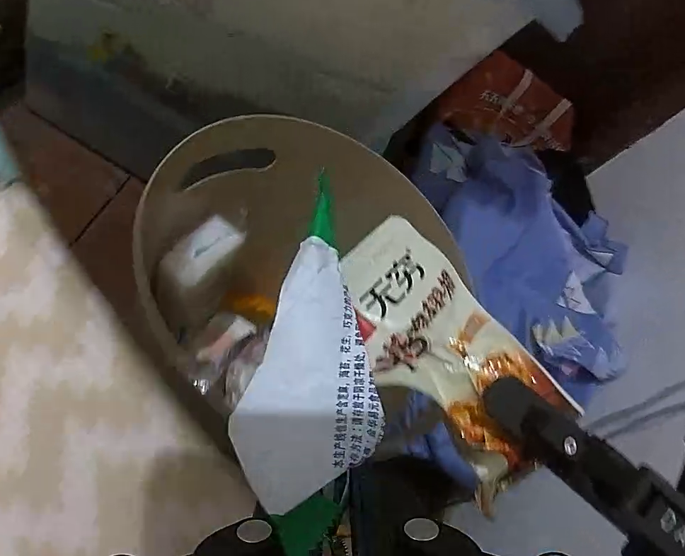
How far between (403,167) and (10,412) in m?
0.652

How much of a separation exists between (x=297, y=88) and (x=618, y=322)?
67.2cm

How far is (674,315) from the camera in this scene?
1.877 feet

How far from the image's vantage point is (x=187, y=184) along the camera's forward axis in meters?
0.252

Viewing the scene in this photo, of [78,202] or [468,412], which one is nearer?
[468,412]

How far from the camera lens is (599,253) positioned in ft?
2.221

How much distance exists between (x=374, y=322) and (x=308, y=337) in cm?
8.3

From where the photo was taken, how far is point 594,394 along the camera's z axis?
624 millimetres

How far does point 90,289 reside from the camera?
0.145 meters

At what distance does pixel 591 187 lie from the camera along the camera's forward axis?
3.029 ft

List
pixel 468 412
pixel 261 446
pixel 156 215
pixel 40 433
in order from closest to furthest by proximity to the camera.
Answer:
1. pixel 261 446
2. pixel 40 433
3. pixel 468 412
4. pixel 156 215

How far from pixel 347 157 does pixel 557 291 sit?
0.488 m

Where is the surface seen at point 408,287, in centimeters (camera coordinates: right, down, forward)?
(2.8, 0.4, 18.3)

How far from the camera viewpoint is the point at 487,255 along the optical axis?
578 mm

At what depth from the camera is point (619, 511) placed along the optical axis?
0.349 ft

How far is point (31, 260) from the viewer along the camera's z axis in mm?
136

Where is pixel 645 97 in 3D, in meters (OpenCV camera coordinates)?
(0.716, -0.467, 0.792)

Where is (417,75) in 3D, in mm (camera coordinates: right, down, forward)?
(54, -149, 289)

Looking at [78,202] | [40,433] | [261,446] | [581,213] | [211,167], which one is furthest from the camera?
[581,213]

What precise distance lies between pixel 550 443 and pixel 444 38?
0.830 feet

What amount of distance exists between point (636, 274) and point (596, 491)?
2.422 feet

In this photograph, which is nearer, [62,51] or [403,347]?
[403,347]
